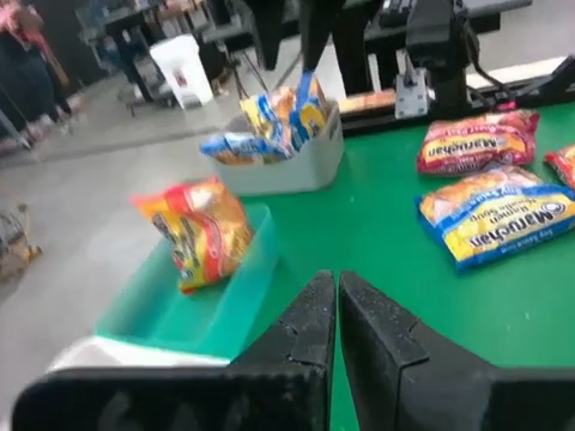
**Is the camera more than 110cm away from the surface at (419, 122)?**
No

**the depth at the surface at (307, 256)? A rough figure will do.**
45cm

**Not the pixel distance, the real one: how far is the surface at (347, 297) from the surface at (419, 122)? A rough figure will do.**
58cm

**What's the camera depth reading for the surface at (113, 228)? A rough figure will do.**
254cm

